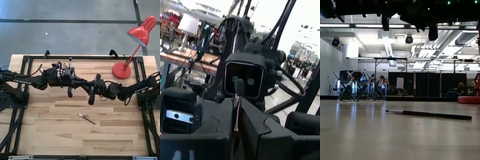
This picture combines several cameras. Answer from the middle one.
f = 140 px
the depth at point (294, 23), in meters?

4.465 meters

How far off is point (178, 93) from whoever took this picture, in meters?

0.166 meters

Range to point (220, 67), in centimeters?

52.2 centimeters

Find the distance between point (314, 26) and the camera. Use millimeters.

4484 millimeters

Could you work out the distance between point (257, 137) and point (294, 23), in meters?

4.976 meters

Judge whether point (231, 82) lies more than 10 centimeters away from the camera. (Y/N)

Y

